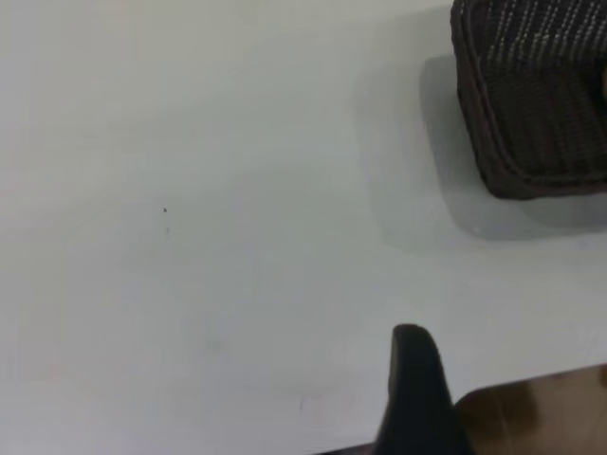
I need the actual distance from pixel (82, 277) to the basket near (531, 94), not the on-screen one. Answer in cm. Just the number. 44.5
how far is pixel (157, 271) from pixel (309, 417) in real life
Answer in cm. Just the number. 17.9
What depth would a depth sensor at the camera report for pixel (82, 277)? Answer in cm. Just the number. 50.3
